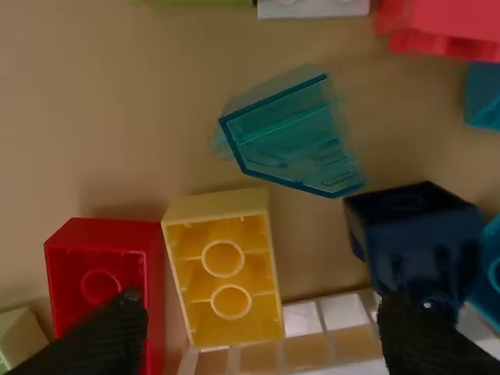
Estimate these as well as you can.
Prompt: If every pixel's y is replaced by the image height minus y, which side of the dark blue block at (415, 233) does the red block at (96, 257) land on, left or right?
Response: left

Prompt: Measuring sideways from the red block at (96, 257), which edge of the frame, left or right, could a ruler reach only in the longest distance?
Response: right

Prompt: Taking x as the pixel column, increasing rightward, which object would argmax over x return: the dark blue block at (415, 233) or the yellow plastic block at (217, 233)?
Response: the dark blue block

